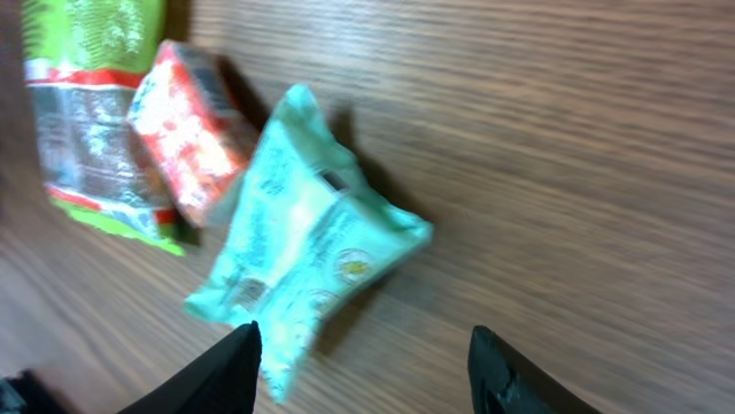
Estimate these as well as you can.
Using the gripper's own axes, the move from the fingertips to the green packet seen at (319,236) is 1.5 cm left, 0.9 cm up and 4.0 cm forward.
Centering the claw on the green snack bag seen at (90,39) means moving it 14.6 cm left and 7.0 cm up.
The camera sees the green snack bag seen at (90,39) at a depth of 19.6 cm.
